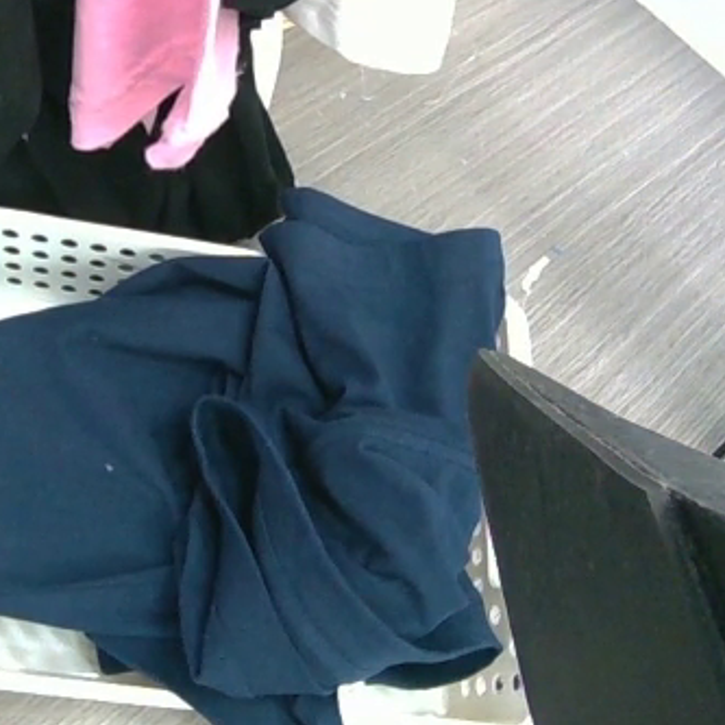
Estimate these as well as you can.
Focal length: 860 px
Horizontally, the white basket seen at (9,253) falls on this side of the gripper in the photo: left
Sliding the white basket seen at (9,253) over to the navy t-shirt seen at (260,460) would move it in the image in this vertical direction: down.
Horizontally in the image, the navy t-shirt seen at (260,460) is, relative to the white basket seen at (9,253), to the right.
